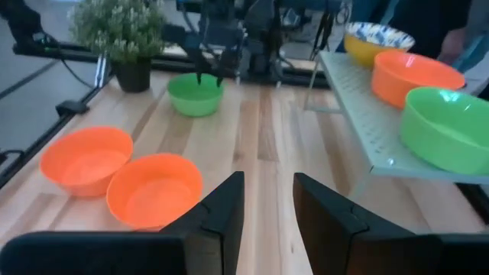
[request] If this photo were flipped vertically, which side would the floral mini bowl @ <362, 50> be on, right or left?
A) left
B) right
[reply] B)
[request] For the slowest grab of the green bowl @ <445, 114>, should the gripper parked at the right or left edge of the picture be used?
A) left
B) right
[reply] A)
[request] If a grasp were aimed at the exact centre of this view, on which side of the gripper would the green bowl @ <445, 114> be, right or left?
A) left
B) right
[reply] B)
